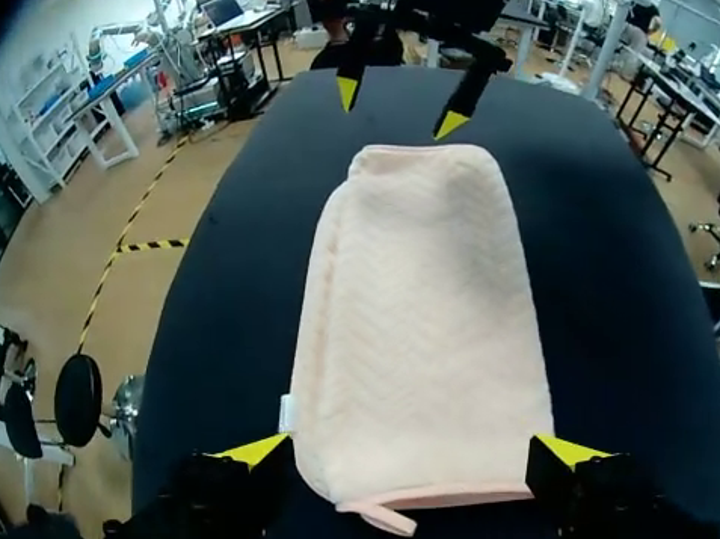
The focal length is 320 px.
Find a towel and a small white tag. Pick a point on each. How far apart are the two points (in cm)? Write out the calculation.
Towel: pixel (417, 322), depth ~ 24.5 cm
Small white tag: pixel (284, 411), depth ~ 22.9 cm
Gap in the image plane ~ 12.4 cm
Depth gap = 24.5 - 22.9 = 1.6 cm
Straight-line distance = sqrt(gap in the image plane**2 + depth gap**2) = sqrt(12.4**2 + 1.6**2) = 12.5 cm
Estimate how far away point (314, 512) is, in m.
0.204
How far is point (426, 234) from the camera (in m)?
0.278
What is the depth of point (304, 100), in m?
0.436
